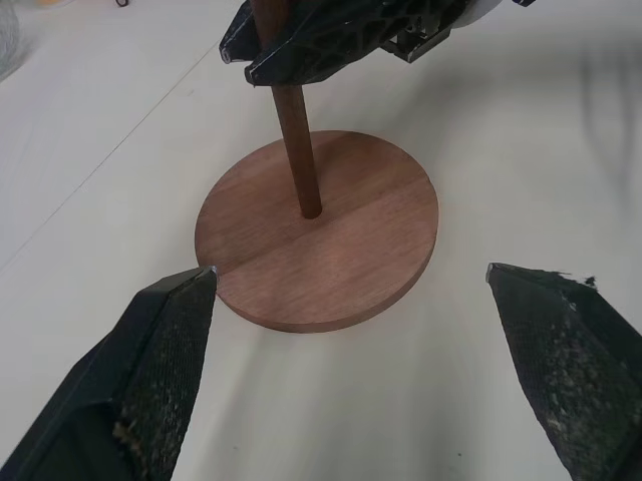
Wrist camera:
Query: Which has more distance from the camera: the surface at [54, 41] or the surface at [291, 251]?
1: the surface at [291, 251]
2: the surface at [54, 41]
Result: 2: the surface at [54, 41]
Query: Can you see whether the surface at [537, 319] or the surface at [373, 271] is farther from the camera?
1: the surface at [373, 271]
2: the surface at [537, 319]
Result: 1: the surface at [373, 271]
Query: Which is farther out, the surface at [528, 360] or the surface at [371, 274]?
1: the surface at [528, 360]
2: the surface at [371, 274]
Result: 2: the surface at [371, 274]
